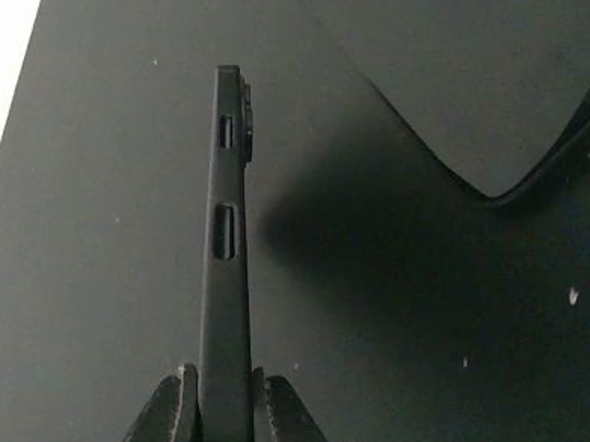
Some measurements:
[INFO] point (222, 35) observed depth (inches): 9.9
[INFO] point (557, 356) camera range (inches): 5.5
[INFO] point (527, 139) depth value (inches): 5.7
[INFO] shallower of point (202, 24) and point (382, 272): point (382, 272)
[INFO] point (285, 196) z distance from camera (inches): 8.3
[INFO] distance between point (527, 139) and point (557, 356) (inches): 2.0
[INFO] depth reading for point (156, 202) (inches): 11.1
